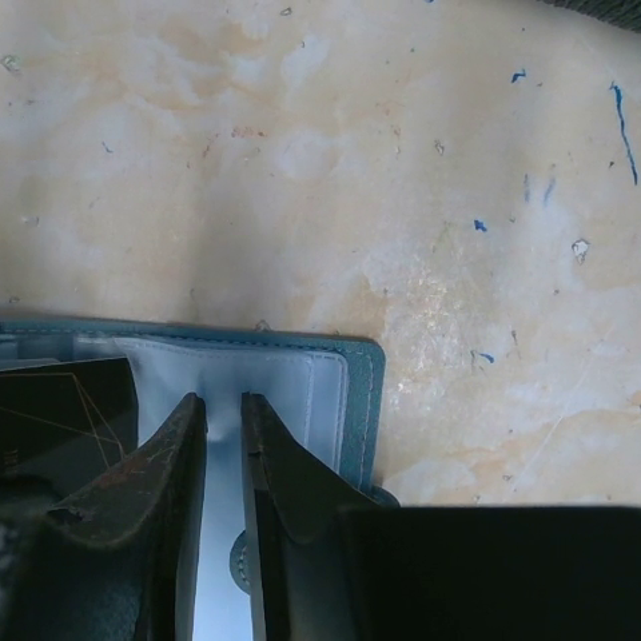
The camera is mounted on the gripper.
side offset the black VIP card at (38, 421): Left 0.05 metres
